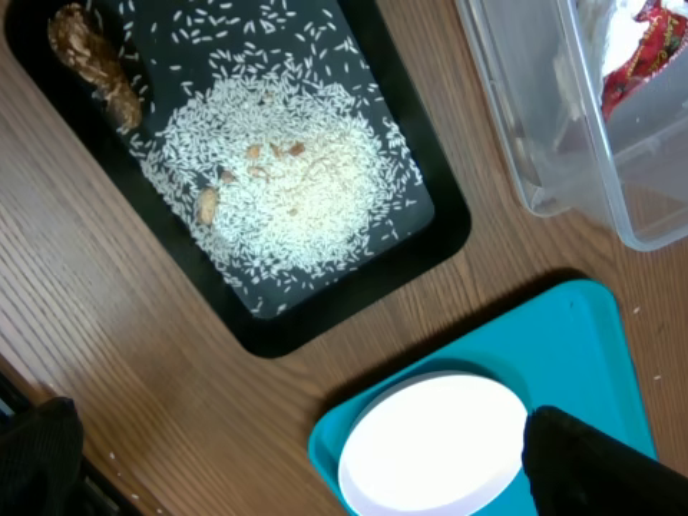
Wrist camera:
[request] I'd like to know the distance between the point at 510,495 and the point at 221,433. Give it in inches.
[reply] Roughly 12.9 in.
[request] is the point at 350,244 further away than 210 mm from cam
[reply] Yes
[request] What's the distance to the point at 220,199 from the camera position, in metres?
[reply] Maybe 0.320 m.
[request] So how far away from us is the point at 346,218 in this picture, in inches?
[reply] Maybe 13.7 in.
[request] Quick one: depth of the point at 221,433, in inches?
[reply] About 15.7 in from the camera.
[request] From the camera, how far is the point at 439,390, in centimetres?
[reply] About 42.9 cm from the camera.
